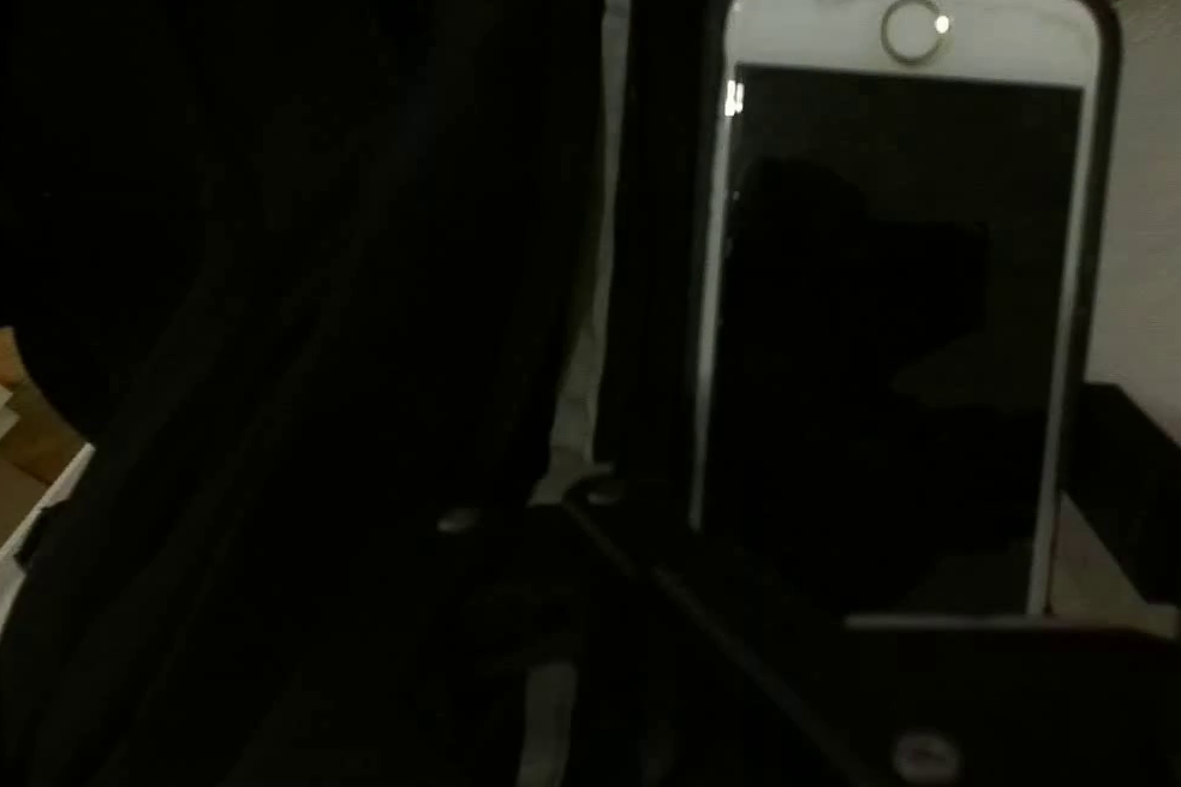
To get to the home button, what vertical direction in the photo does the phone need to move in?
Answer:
Up
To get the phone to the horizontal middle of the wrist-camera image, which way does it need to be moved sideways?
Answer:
Left
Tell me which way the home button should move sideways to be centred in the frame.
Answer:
Left
